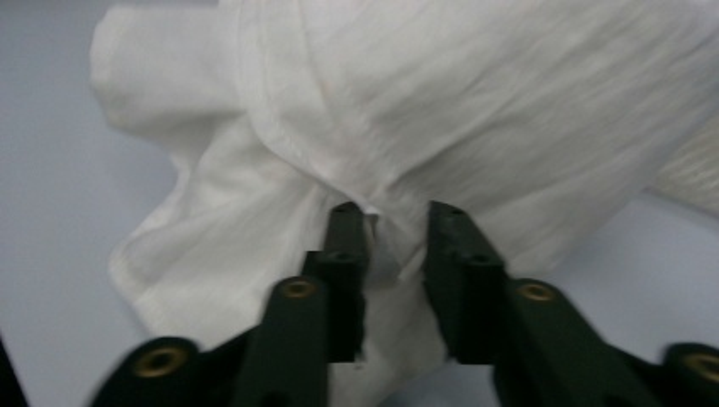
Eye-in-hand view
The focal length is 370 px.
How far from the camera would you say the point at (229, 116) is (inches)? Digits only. 4.6
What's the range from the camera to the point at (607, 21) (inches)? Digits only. 3.6
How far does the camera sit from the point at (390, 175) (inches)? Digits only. 4.1
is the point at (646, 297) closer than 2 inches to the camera no
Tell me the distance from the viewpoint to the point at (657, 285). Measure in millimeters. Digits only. 132
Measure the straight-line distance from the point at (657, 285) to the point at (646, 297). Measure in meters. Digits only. 0.006
